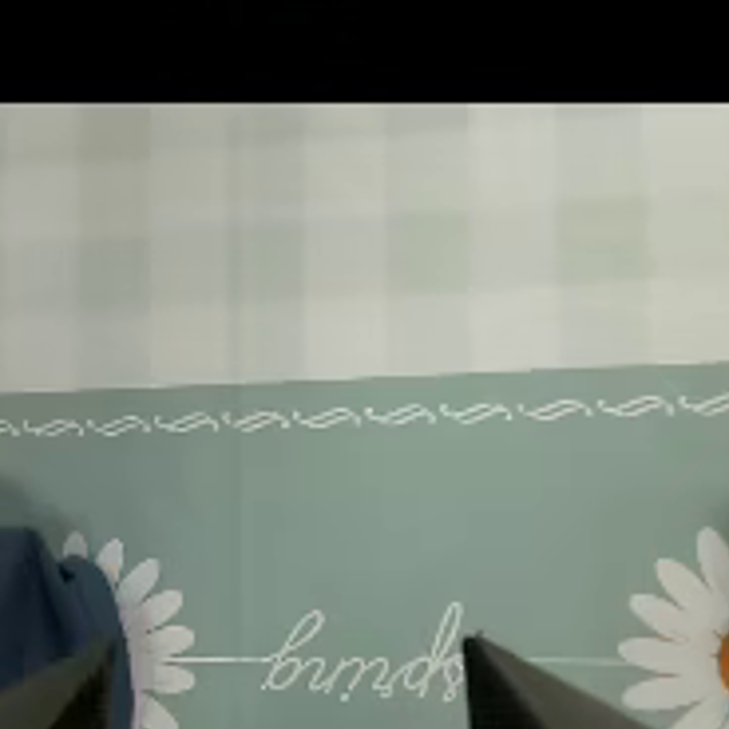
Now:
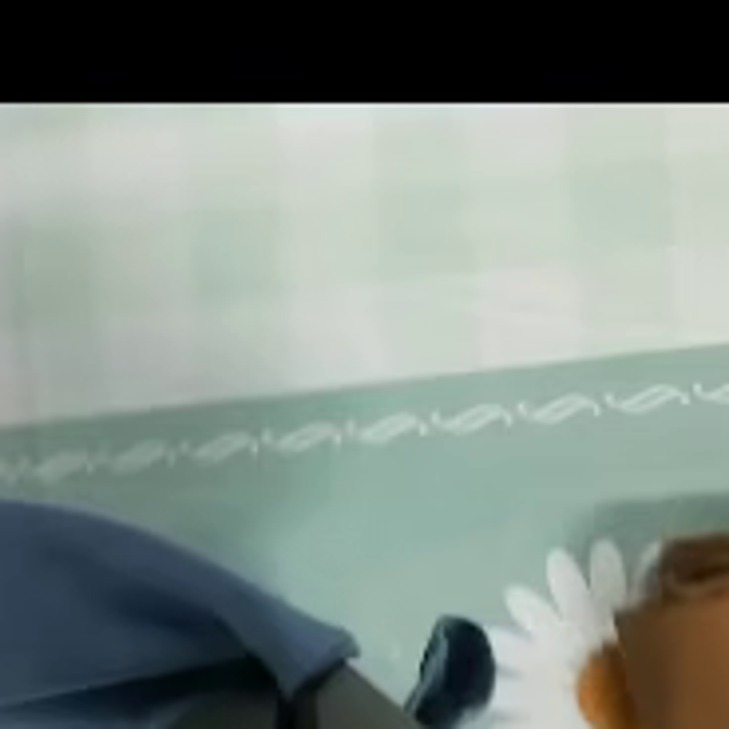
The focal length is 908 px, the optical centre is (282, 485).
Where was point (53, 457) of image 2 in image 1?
[256, 414]
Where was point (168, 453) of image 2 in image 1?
[354, 416]
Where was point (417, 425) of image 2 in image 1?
[583, 410]
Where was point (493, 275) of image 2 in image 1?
[663, 280]
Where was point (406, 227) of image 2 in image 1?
[585, 235]
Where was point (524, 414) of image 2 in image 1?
[686, 406]
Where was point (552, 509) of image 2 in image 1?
[706, 491]
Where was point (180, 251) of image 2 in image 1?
[382, 246]
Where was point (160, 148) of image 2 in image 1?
[372, 159]
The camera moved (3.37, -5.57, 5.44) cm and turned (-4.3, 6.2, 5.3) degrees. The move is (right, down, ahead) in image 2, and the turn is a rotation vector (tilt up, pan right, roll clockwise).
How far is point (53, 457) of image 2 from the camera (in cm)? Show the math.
Same point in image 1: (256, 414)
Lens distortion: small
Corrected for the turn = (256, 414) rotated by (4.3, -6.2, -5.3) degrees = (147, 351)
Parallax in y = 351 - 457 = -106 px
Pixels from centre = 351 - 485 = -134 px
Depth = (focal length * move down - pixels from centre * move ahead) / parallax = (908 * (-5.57) - (-134) * 5.44) / (-106) = (-5057.56 - (-728.96)) / (-106) = -4328.6 / (-106) = 40.8 cm
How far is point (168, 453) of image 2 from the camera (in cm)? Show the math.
Same point in image 1: (354, 416)
Lens distortion: small
Corrected for the turn = (354, 416) rotated by (4.3, -6.2, -5.3) degrees = (246, 345)
Parallax in y = 345 - 453 = -108 px
Pixels from centre = 345 - 485 = -140 px
Depth = (focal length * move down - pixels from centre * move ahead) / parallax = (908 * (-5.57) - (-140) * 5.44) / (-108) = (-5057.56 - (-761.6)) / (-108) = -4295.96 / (-108) = 39.8 cm
